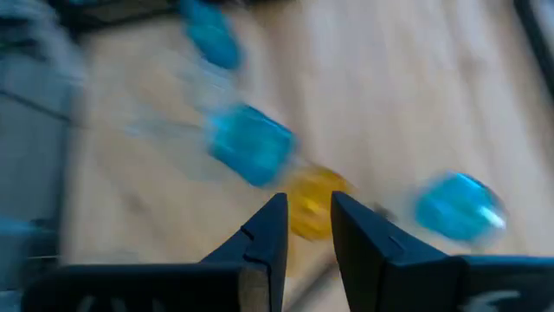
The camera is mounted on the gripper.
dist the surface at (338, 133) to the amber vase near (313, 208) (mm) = 188
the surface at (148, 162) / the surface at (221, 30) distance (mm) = 218
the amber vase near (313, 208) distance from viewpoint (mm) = 250
